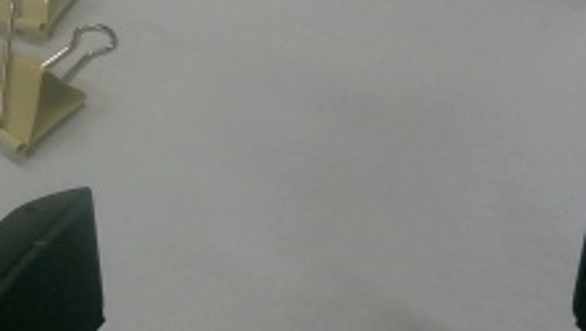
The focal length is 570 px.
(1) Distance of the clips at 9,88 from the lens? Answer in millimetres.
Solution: Approximately 172 mm.
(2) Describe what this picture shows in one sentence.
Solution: Yellowish binder clips with silver wire handles lie at the upper left of a plain, light grey surface, with dark gripper fingers visible at the lower left and right edges.
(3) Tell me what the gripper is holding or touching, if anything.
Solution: The gripper doesn't appear to be holding anything; the space between its fingers is empty.
